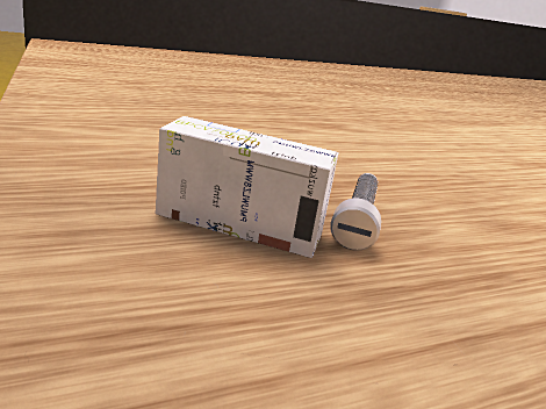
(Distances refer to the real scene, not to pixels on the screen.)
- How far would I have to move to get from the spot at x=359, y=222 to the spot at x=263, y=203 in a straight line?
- 7 centimetres
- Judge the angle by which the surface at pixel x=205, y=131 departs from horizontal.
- 1°
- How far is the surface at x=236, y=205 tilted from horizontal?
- 90°
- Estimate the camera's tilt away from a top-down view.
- 63°
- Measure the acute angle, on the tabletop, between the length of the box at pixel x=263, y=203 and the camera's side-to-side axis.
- 17°
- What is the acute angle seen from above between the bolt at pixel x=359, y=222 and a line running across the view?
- 73°
